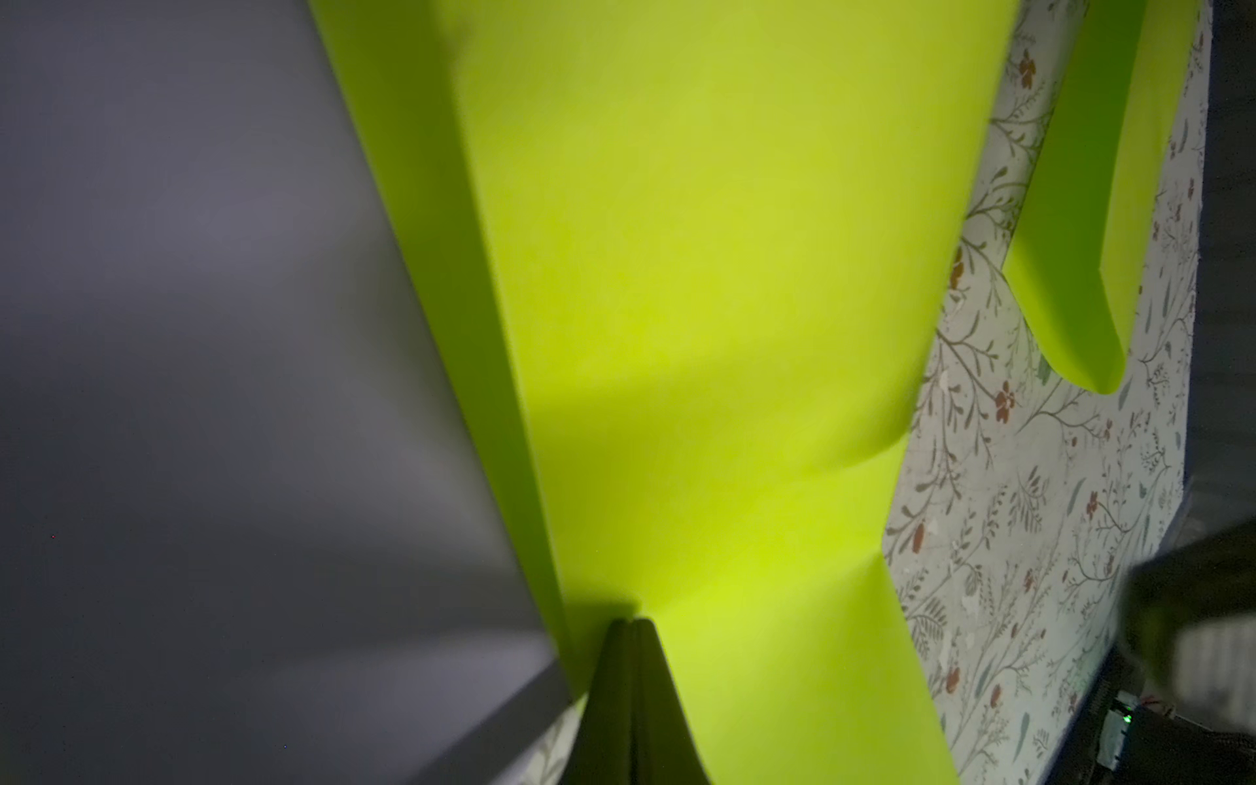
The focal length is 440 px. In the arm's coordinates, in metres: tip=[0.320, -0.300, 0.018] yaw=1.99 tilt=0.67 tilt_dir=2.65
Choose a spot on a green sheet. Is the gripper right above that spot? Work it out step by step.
Green sheet: at (674, 184)
Spot straight below the gripper: (622, 634)
Offset right in the image ≈ -0.010 m (measured parallel to the ground, though from here the point appears right of the landing spot)
Offset up in the image ≈ 0.078 m
Image right, in the arm's axes = (cos(yaw), sin(yaw)) = (cos(1.99), sin(1.99)) = (-0.407, 0.913)
Image up, in the arm's axes = (-sin(yaw), cos(yaw)) = (-0.913, -0.407)
Move = offset right × image right + offset up × image up = -0.010 × (-0.407, 0.913) + 0.078 × (-0.913, -0.407) = (-0.067, -0.041) m
Target = tip + move = (0.320, -0.300) + (-0.067, -0.041) = (0.253, -0.341) m
Length of the move = √((-0.067)² + (-0.041)²) = 0.079 m
Lined up (within 0.02 m)? 0.079 ≥ 0.02, so no
